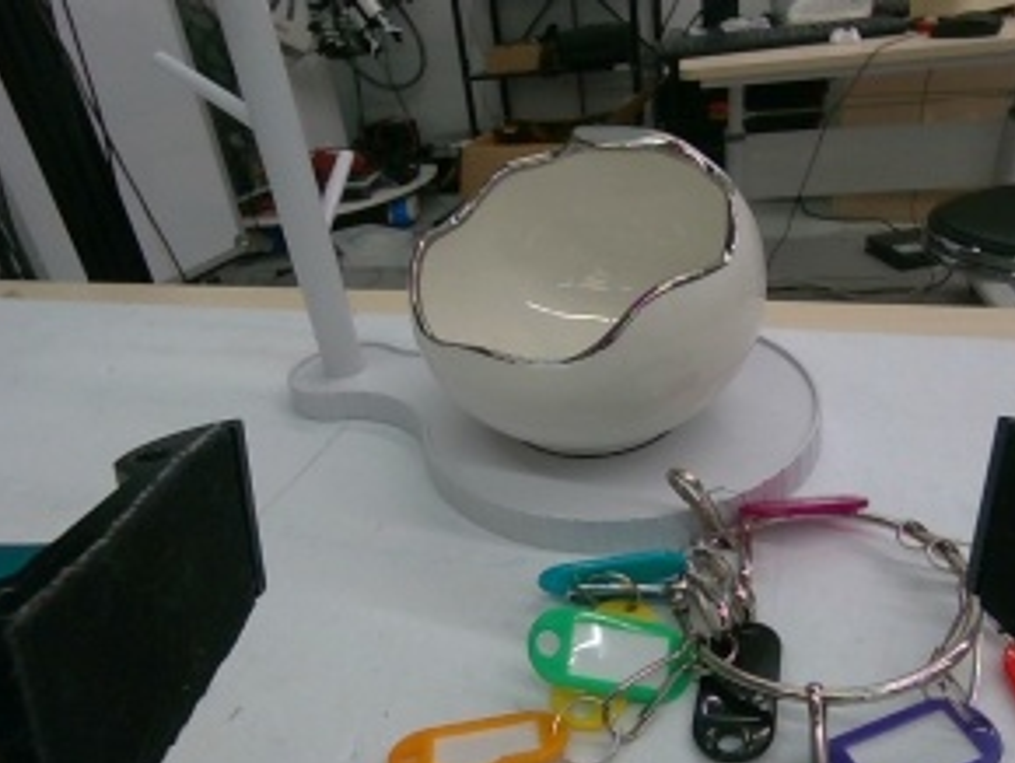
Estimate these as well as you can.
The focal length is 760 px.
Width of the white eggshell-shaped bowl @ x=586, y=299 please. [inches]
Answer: 4.8 inches
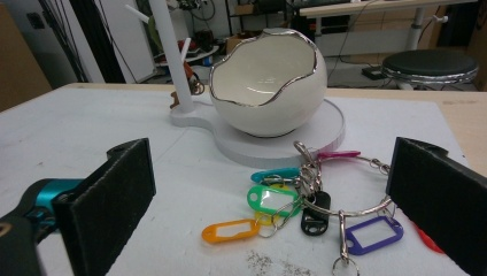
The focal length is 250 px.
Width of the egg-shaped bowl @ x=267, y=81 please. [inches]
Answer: 4.9 inches
